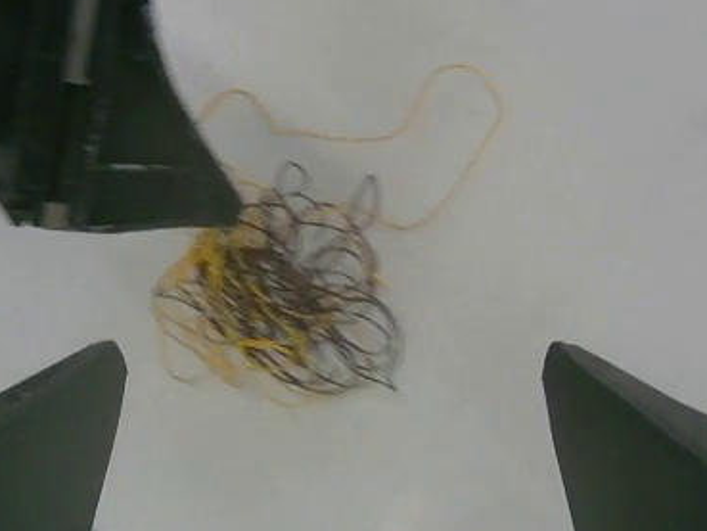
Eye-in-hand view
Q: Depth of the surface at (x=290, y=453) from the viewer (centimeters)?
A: 44.3 centimeters
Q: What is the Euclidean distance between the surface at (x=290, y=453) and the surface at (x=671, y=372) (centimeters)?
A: 23.0 centimeters
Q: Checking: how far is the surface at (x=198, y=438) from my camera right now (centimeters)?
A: 45.1 centimeters
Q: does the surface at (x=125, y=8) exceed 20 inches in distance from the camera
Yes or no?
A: no
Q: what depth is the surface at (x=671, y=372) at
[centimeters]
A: 44.2 centimeters
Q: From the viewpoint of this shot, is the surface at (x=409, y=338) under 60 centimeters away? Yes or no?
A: yes
